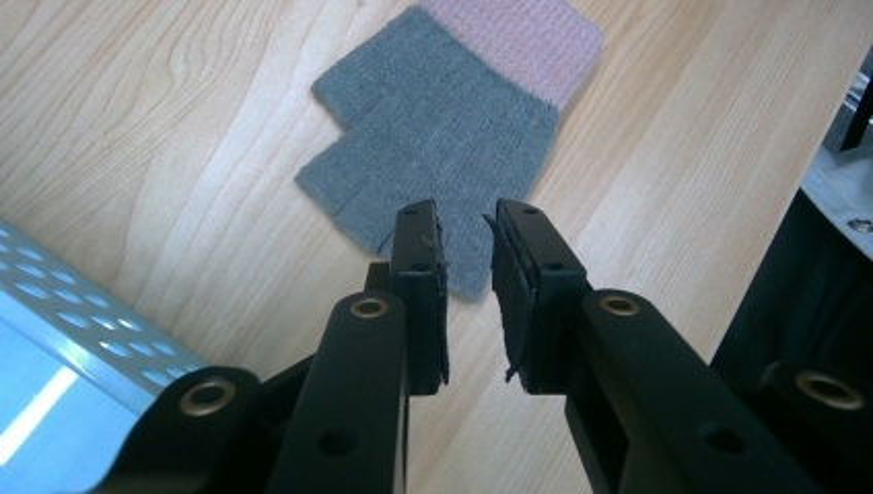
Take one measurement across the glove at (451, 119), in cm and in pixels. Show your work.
Physical size ≈ 10.3 cm
Edge pixels: (340, 64), (541, 163)
Size in pixels = √((541 - 340)² + (163 - 64)²) = 224 px
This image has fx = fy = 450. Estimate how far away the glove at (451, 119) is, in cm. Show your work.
Depth = focal length × physical size / size in pixels = 450 × 10.3 / 224 = 20.7 cm
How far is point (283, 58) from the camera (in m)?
0.209
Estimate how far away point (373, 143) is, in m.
0.199
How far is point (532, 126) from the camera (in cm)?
20.7
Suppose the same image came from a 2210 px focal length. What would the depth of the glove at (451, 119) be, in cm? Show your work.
Depth = focal length × physical size / size in pixels = 2210 × 10.3 / 224 = 101.6 cm
